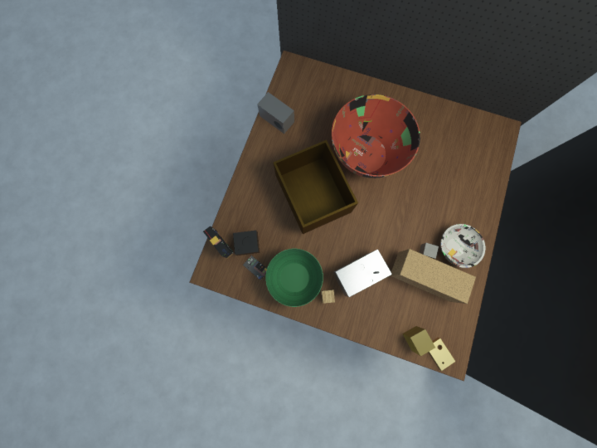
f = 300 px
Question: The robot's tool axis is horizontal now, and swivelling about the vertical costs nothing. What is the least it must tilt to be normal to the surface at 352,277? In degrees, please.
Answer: 90

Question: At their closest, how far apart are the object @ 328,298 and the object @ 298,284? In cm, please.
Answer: 1.7

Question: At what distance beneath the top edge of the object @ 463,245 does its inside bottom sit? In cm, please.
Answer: 3.9

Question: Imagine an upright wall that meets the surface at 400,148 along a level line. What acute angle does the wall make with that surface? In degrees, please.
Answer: 27

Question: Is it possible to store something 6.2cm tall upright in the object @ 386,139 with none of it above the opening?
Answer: yes

